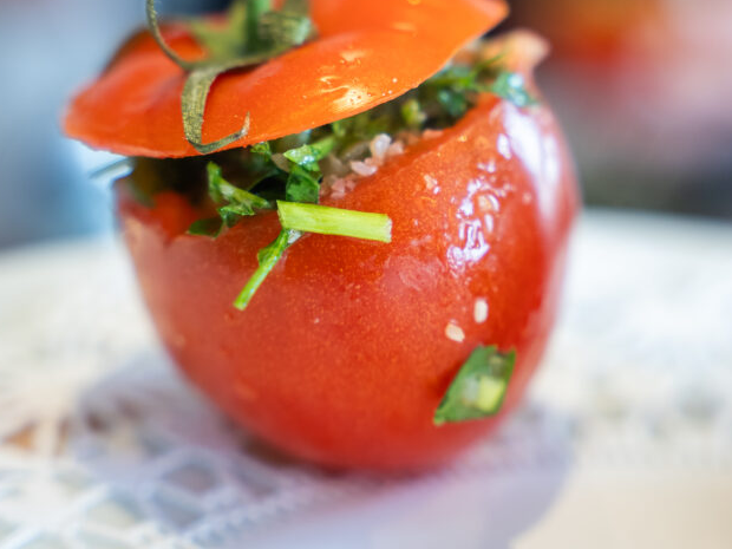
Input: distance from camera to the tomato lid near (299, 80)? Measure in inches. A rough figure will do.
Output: In camera coordinates, the tomato lid near (299, 80) has a depth of 6 inches.
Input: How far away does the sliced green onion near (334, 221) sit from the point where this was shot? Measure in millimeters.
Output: The camera is separated from the sliced green onion near (334, 221) by 157 millimeters.
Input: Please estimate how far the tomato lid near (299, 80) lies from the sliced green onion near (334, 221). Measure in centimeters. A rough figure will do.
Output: The real-world distance between the tomato lid near (299, 80) and the sliced green onion near (334, 221) is approximately 2 centimeters.
